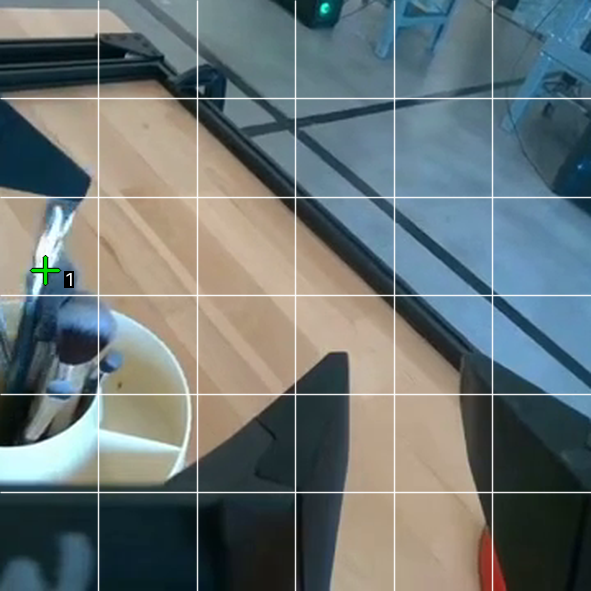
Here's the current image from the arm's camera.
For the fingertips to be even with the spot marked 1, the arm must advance 12 cm.
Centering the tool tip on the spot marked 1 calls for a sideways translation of 15 cm left.
